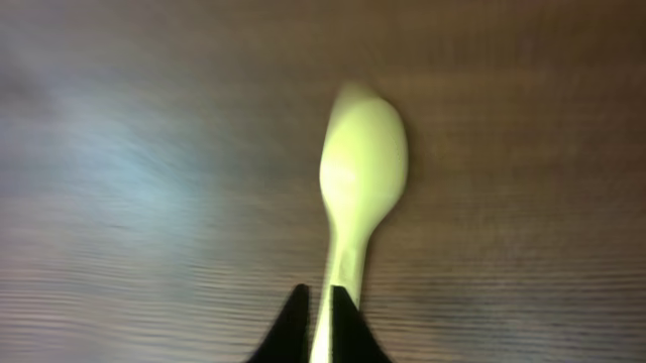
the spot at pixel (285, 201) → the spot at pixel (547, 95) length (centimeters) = 10.6
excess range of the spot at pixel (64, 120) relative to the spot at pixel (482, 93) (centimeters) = 3.6
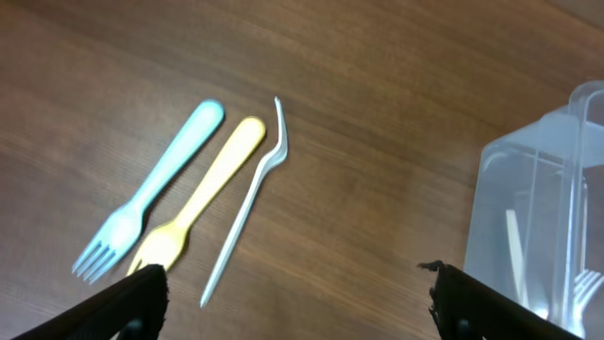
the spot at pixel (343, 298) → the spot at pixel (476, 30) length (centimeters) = 29.8
